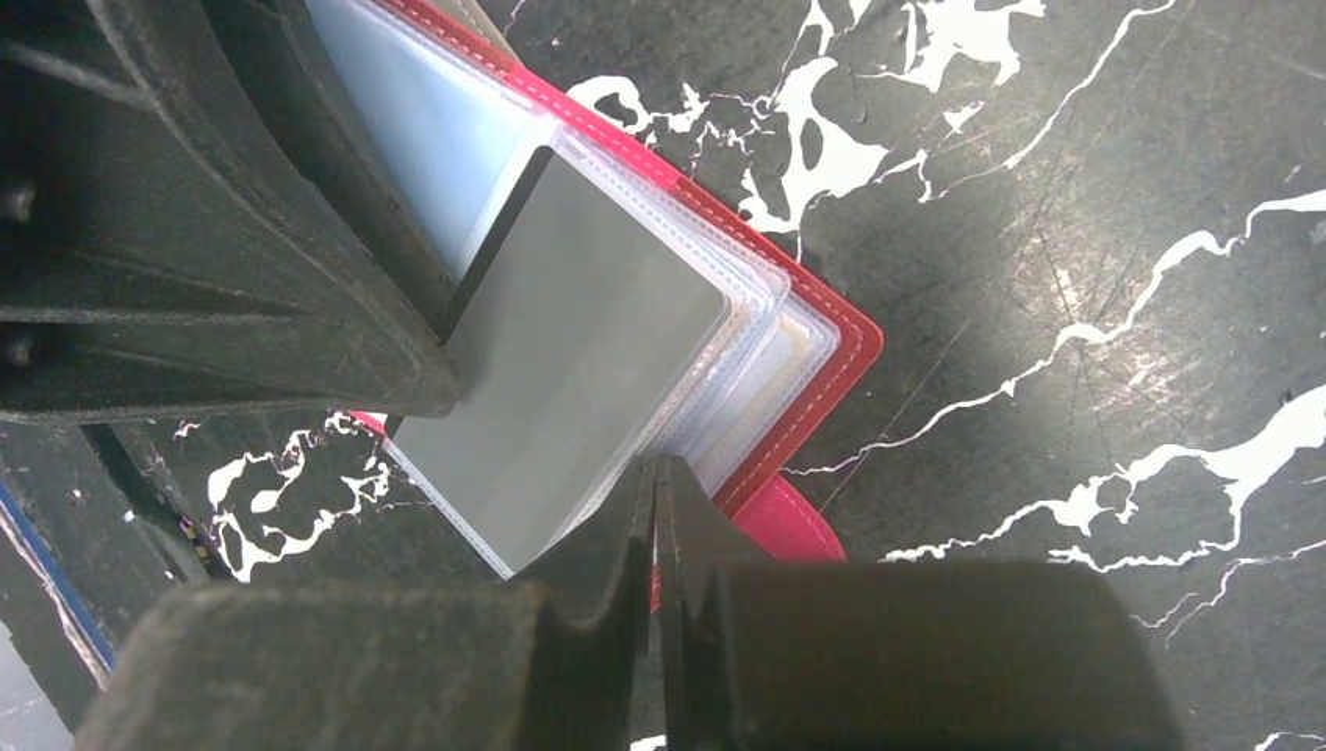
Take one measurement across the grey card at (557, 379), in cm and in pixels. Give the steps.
Actual span ≈ 5.1 cm
Edges: (463, 309), (638, 439)
Span in pixels = √((638 − 463)² + (439 − 309)²) = 218 px
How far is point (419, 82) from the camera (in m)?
0.14
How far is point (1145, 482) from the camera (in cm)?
13.4
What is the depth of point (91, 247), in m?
0.10
